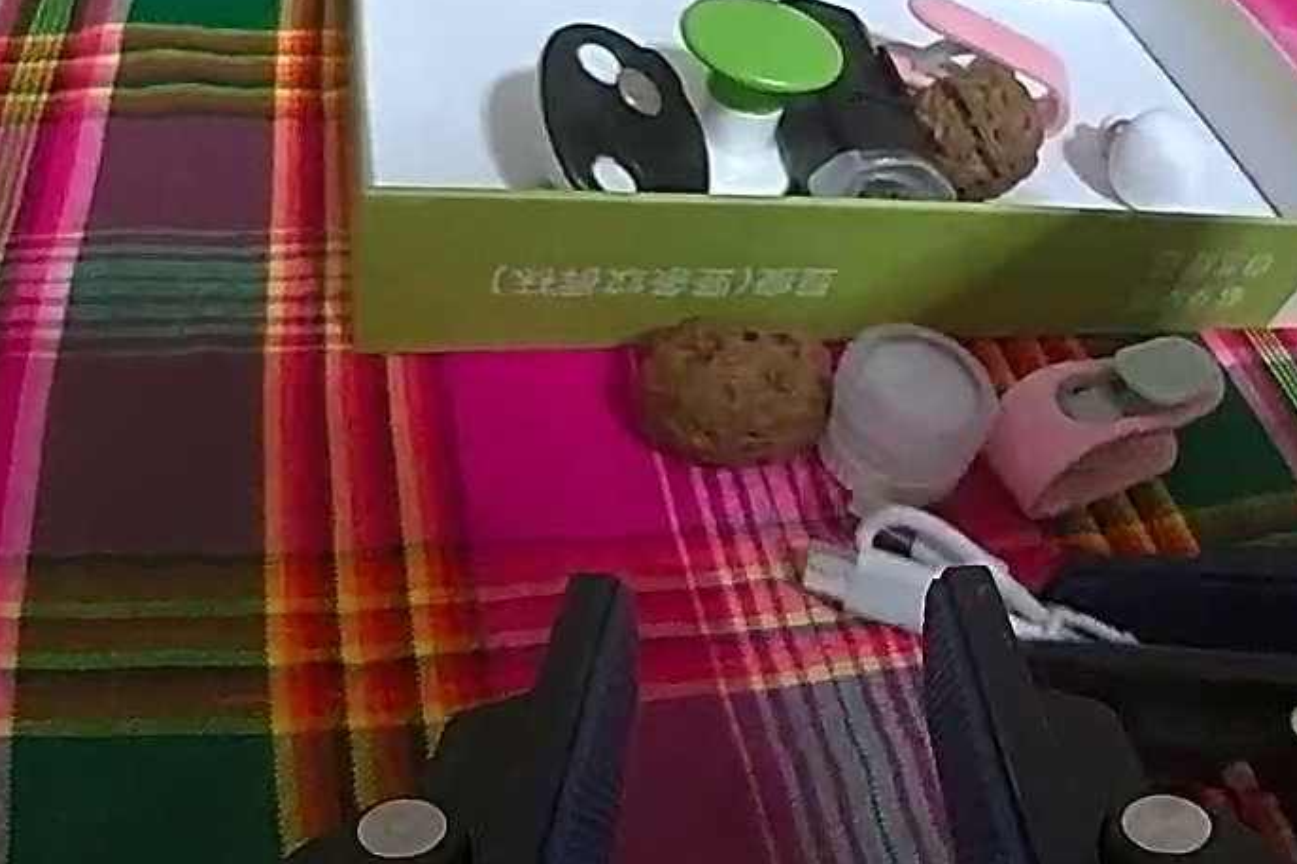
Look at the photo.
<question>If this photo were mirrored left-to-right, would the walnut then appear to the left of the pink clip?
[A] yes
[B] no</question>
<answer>B</answer>
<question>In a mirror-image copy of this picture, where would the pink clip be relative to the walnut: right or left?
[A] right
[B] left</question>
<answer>B</answer>
